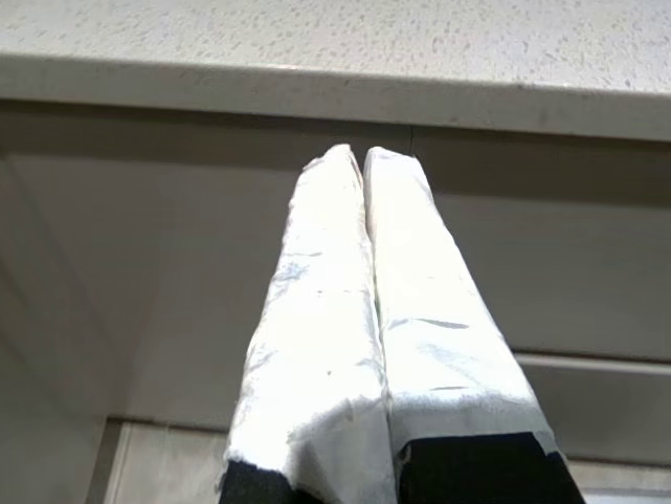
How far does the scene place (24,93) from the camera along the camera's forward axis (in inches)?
15.81

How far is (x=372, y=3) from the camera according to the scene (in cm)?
40.0

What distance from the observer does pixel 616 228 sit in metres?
0.476

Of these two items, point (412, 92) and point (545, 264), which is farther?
point (545, 264)

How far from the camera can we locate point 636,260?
1.657ft

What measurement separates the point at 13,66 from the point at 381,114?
21.8 centimetres

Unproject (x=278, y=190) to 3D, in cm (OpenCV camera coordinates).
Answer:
(-4.0, -4.4, 47.2)

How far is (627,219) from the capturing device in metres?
0.466

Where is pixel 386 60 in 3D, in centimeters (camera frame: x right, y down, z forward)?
(2.8, -10.7, 37.7)

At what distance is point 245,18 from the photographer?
390 millimetres

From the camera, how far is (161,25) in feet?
1.261

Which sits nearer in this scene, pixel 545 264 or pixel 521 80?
pixel 521 80

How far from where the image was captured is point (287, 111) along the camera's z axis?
0.398 meters

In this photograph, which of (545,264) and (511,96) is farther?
(545,264)

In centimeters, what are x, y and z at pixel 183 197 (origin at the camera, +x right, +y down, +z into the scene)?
(-11.0, -4.0, 48.7)

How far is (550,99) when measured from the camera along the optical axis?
37.6 centimetres

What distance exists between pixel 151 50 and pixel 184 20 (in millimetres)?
30

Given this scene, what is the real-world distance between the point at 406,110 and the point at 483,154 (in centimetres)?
6.5

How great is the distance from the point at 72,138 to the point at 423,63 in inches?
9.38

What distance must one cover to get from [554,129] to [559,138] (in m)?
0.018

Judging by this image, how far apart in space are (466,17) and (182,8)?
16.8cm
